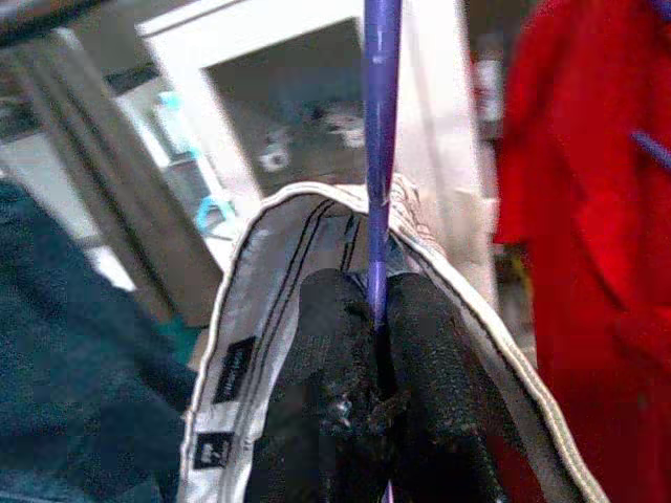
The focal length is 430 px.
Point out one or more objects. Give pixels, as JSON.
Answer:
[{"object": "purple hanger", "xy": [380, 106]}]

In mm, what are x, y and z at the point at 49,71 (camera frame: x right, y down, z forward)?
(-612, -372, 896)

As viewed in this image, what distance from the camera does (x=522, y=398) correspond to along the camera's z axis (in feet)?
0.260

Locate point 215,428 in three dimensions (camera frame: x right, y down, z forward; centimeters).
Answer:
(-4.5, 6.8, 15.7)

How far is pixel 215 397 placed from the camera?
0.151m

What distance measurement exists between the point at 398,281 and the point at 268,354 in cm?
7.8

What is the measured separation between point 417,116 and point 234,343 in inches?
20.58

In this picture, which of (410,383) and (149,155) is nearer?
(410,383)

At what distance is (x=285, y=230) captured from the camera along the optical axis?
0.416 feet

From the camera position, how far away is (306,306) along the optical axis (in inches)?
3.13

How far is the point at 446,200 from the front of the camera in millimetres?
664

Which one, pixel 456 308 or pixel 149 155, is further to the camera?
pixel 149 155

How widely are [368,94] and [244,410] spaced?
12.7 cm

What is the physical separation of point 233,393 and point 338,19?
0.508 m

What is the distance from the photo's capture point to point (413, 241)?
3.75 inches

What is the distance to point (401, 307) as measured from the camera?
0.253ft

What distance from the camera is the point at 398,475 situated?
0.200 ft

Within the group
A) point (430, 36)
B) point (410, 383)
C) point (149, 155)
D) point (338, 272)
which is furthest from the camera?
point (149, 155)
